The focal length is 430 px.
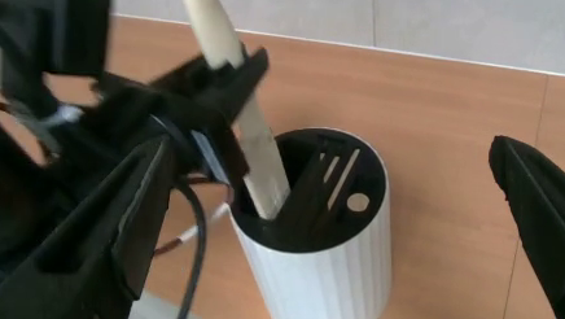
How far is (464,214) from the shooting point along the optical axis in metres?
0.563

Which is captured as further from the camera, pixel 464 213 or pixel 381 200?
pixel 464 213

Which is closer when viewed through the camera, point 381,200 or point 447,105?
point 381,200

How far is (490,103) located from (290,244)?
20.20 inches

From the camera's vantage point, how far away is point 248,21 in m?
0.940

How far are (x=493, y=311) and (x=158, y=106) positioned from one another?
0.429m

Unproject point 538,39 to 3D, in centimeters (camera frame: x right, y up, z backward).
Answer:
(40.8, 19.1, -64.9)

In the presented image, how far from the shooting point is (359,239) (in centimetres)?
36.0

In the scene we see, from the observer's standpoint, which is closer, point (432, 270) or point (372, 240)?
point (372, 240)

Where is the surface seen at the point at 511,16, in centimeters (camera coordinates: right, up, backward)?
(36.1, 22.6, -64.4)

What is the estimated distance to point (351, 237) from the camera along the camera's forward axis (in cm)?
35.5

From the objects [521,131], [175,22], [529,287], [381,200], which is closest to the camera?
[381,200]

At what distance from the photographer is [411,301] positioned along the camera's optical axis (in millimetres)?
498

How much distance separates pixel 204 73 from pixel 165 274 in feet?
1.229

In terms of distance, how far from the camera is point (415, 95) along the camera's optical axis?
29.60 inches

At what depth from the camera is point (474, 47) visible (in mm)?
712

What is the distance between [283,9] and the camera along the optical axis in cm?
86.5

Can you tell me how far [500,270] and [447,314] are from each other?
0.090 meters

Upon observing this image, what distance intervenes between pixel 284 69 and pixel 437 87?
0.302 metres

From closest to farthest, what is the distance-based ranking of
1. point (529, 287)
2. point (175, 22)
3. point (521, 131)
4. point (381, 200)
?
point (381, 200), point (529, 287), point (521, 131), point (175, 22)

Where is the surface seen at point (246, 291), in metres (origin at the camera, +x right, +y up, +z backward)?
(-0.045, -0.171, -0.551)

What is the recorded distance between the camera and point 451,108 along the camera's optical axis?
713mm

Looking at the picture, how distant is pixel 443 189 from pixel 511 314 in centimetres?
19.0
